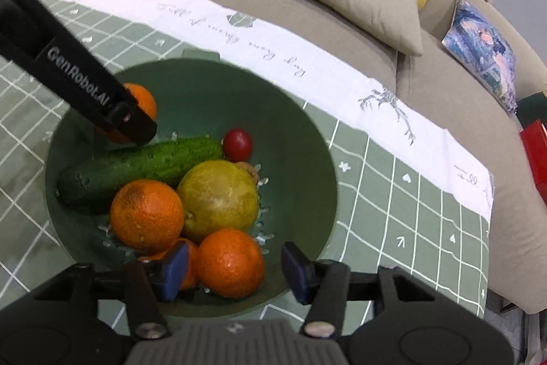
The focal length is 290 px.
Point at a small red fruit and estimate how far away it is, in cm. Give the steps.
Location: (237, 141)
Opposite edges: (222, 145), (252, 145)
Size in pixels = 252 − 222 = 30 px
True size ≈ 2.5 cm
Depth = focal length × true size ÷ size in pixels = 290 × 2.5 ÷ 30 = 24.2 cm
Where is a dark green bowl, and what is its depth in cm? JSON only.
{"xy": [201, 96], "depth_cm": 24.3}
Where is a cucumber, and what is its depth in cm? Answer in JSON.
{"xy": [92, 182], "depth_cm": 15.9}
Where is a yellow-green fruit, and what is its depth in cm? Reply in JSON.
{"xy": [217, 193], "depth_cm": 18.6}
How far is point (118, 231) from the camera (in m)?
0.16
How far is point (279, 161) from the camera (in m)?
0.24
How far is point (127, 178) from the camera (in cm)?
17.6
